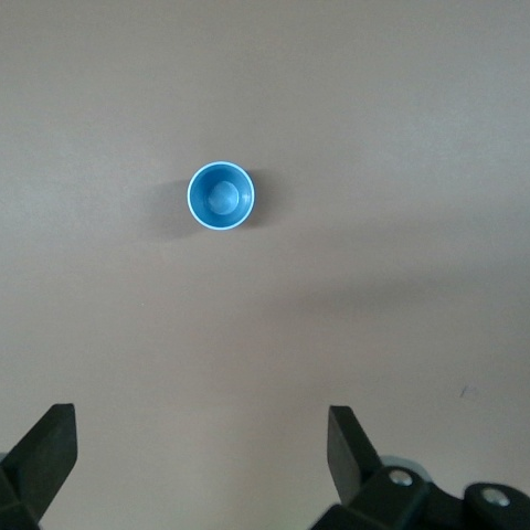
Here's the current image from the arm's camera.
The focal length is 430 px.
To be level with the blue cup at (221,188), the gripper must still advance 428 millimeters.
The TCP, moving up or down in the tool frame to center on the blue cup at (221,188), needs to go 135 millimeters up.
